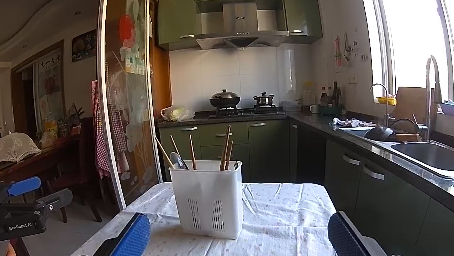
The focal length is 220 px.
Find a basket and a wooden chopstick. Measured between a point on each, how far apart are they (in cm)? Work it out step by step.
Basket: at (207, 194), depth: about 42.2 cm
Wooden chopstick: at (223, 158), depth: about 45.4 cm
Difference in the image plane: about 7.5 cm
Depth difference = 45.4 - 42.2 = 3.2 cm
Distance = sqrt(difference in the image plane^2 + depth difference^2) = sqrt(7.5^2 + 3.2^2) = 8.2 cm
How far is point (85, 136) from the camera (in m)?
1.551
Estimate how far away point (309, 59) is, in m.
2.415
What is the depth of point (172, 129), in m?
2.051
